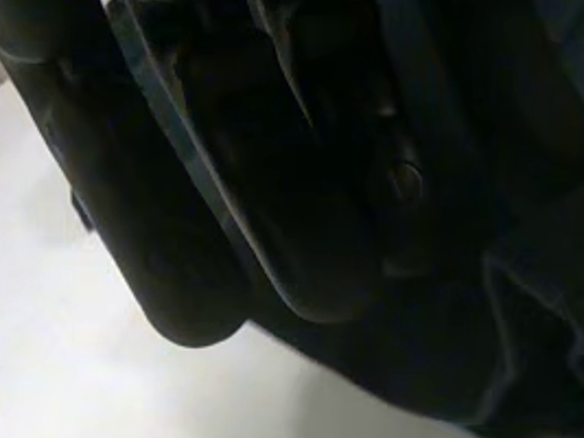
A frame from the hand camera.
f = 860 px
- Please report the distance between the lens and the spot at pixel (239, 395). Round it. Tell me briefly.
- Around 0.22 meters.
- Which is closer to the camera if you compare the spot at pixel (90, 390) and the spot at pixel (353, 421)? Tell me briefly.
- I'd say the spot at pixel (353, 421).
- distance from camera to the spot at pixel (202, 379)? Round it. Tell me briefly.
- Maybe 0.24 meters.
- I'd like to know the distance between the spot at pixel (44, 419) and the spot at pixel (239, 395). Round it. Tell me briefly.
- The distance is about 0.08 meters.
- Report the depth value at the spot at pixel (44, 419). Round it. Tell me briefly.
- Roughly 0.27 meters.
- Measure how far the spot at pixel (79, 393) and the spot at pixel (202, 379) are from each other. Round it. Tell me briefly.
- Around 0.05 meters.
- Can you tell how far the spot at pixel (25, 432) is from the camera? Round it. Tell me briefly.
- Close to 0.27 meters.
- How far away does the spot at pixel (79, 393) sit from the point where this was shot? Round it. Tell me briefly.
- Somewhere near 0.27 meters.
